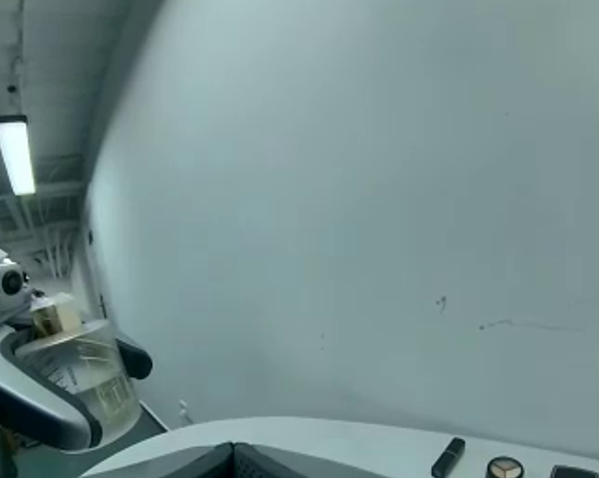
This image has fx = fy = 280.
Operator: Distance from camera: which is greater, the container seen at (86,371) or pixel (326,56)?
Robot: I think pixel (326,56).
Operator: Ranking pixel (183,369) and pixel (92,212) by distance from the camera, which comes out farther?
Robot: My answer is pixel (92,212).
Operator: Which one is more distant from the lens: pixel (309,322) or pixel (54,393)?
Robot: Pixel (309,322), by depth.
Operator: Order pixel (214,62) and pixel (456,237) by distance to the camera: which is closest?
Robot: Pixel (456,237) is closer.
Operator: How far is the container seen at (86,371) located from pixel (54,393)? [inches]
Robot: approx 1.0 inches
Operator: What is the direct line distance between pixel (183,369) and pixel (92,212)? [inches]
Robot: Best guess: 80.9 inches.
